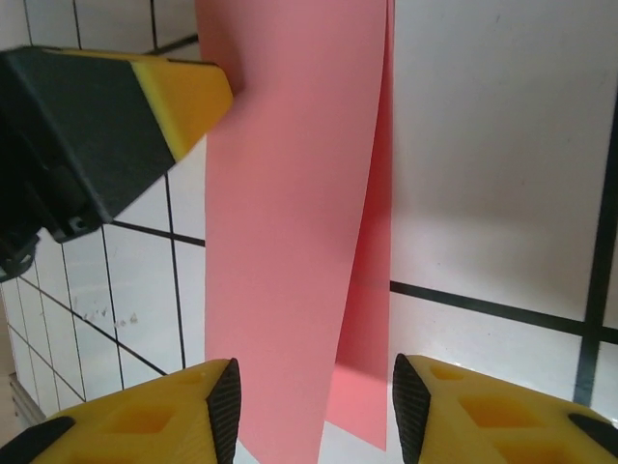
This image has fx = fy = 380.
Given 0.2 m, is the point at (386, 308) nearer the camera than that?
Yep.
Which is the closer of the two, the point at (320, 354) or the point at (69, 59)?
The point at (69, 59).
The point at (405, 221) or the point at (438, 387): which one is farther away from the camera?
The point at (405, 221).
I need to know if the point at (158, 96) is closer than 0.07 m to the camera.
Nope.
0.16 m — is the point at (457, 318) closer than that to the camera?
Yep.
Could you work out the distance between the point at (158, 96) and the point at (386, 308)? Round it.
0.11 m.
